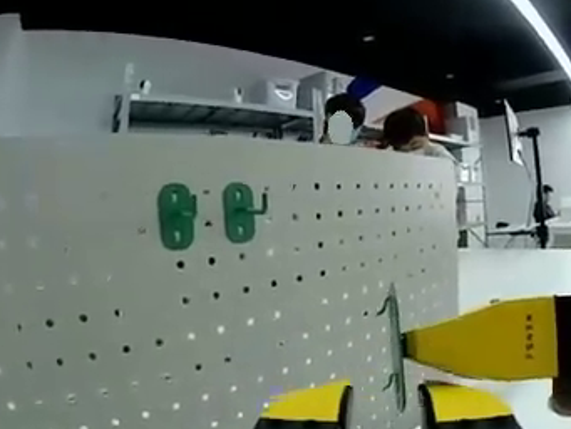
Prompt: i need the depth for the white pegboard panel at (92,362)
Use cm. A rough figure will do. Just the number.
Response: 20

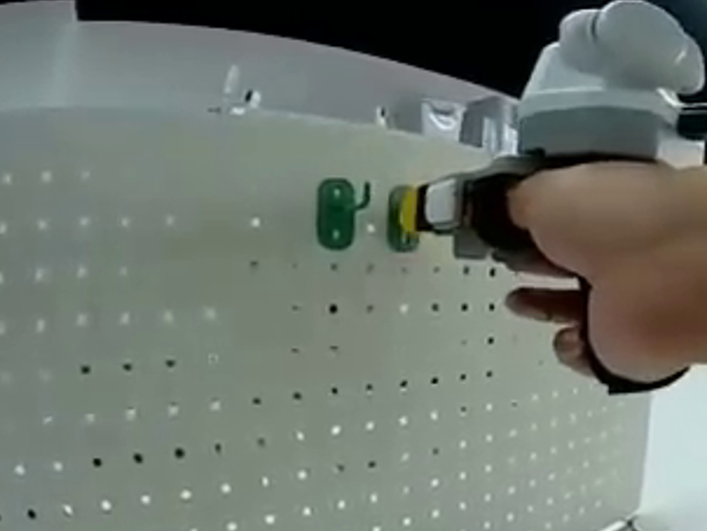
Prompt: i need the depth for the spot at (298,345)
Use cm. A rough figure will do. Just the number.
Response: 30

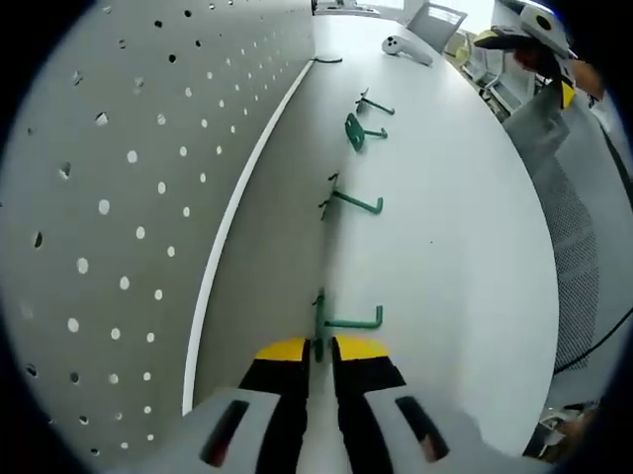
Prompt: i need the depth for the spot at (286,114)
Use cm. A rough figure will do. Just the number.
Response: 22

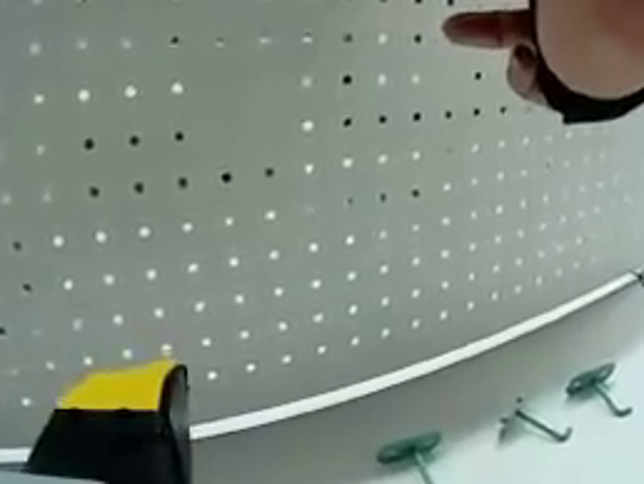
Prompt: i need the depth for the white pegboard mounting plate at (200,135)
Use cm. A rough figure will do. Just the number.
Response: 29

